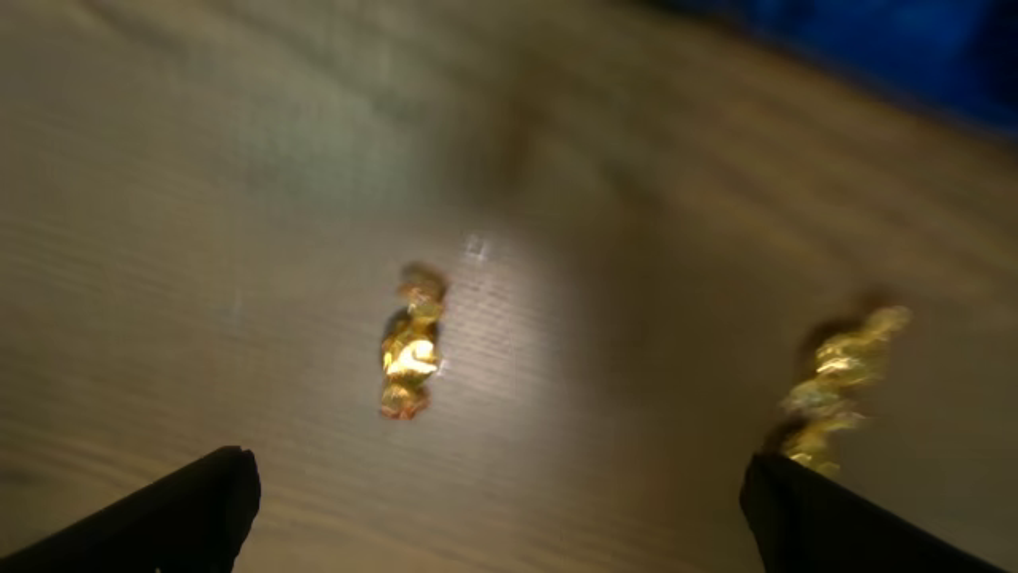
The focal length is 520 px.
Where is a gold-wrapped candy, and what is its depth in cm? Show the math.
Pixel: (411, 358)
Opposite edges: (405, 419), (419, 264)
Apparent size = sqrt((419 - 405)^2 + (419 - 264)^2) = 156 px
Real size: about 6.6 cm
Depth = focal length * real size / apparent size = 520 * 6.6 / 156 = 22.0 cm
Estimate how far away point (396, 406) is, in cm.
21.7
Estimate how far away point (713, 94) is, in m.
0.187
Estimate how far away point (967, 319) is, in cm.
21.4
